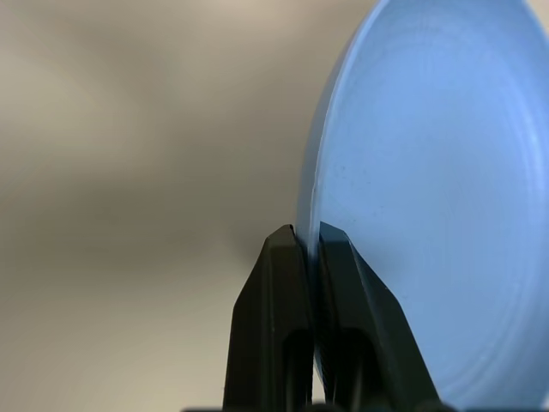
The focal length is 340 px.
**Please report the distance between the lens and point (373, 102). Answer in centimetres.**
~12.1 centimetres

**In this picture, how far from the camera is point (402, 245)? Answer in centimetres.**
~13.2 centimetres

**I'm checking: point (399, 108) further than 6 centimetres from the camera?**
yes

